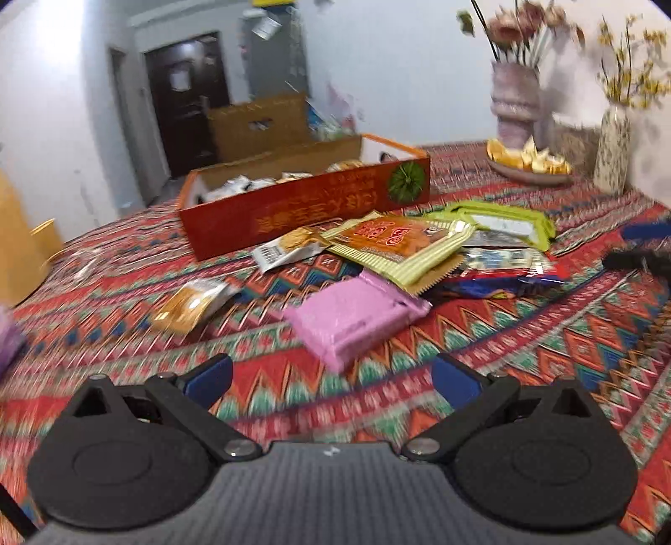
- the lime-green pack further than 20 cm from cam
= Yes
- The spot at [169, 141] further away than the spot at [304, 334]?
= Yes
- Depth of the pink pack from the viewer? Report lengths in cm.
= 22
